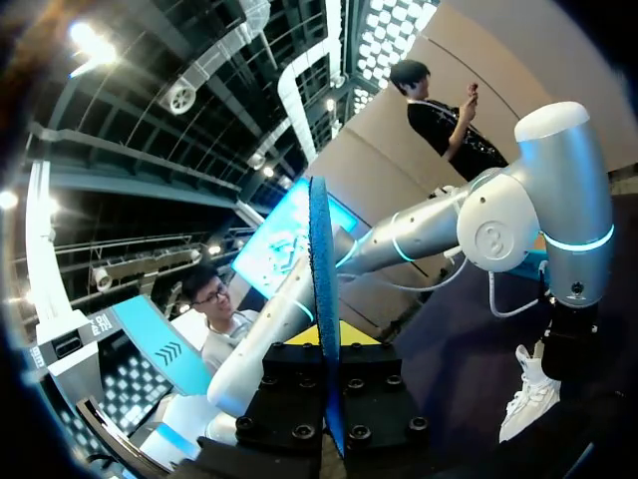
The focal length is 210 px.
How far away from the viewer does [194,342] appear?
2167mm

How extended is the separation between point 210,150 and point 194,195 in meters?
1.618

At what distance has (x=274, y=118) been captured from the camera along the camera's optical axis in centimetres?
642.8

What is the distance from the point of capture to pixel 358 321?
2.176 m

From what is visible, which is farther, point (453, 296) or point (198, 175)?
point (198, 175)

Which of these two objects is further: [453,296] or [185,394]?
[185,394]

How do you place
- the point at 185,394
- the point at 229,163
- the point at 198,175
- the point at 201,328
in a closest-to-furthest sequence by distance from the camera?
the point at 185,394 < the point at 201,328 < the point at 198,175 < the point at 229,163

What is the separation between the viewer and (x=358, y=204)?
1.973m

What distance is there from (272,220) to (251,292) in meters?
1.095

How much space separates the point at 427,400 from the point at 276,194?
8.651m

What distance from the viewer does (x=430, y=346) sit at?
26.16 inches

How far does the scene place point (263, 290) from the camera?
1.779 m

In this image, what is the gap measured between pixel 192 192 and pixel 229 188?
179.6 centimetres

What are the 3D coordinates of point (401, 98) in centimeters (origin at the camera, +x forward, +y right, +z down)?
(182.1, 75.2, -162.8)

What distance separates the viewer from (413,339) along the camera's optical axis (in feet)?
2.583

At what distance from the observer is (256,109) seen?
572.3 cm

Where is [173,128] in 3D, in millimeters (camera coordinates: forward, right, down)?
(4037, -4604, -3387)

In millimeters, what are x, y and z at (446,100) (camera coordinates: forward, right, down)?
(1572, 1180, -1518)

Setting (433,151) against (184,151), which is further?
(184,151)

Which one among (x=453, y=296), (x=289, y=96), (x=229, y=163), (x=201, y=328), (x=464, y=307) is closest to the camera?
(x=464, y=307)

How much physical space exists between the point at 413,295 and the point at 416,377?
159.6 centimetres

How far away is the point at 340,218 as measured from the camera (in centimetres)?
183.9

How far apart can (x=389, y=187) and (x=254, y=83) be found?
6254 millimetres
